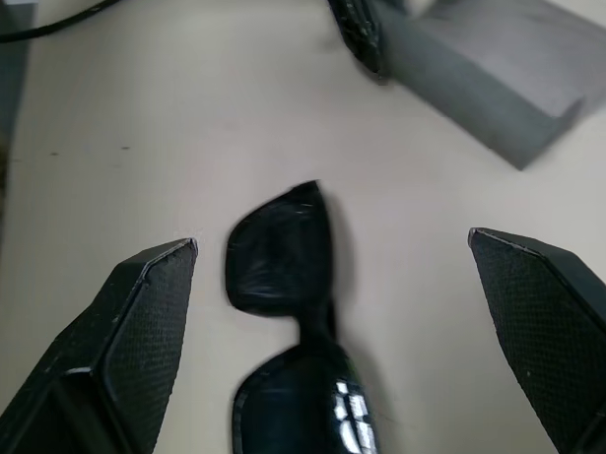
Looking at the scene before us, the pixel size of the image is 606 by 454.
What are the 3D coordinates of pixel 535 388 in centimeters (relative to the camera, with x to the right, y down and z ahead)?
(4.5, 3.1, 7.6)

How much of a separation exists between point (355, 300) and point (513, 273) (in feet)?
0.335

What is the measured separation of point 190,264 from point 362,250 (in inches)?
4.42

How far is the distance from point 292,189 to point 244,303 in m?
0.060

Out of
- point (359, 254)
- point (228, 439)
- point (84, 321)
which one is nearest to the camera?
point (84, 321)

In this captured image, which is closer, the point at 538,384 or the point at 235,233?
the point at 538,384

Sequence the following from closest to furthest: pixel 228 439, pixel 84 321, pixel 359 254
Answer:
pixel 84 321 → pixel 228 439 → pixel 359 254

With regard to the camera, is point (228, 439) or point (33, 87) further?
point (33, 87)

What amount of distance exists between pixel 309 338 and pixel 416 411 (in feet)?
0.159

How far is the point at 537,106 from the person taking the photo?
0.204 m

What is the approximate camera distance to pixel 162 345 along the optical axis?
0.247 feet

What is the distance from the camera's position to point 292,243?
174mm

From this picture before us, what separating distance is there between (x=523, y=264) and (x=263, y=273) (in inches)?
4.32

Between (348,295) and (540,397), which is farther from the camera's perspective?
(348,295)

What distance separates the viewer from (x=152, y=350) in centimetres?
7.1

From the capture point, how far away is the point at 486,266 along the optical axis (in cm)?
9.5

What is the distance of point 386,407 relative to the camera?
15.2cm

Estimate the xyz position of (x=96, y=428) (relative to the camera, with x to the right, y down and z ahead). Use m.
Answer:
(-0.032, 0.031, 0.058)

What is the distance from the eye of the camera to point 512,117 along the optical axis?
0.707 ft

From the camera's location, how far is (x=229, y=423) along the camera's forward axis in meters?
0.147

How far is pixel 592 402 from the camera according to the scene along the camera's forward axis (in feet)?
0.202

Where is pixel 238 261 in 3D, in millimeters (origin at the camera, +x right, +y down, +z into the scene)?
(-29, 15, 175)
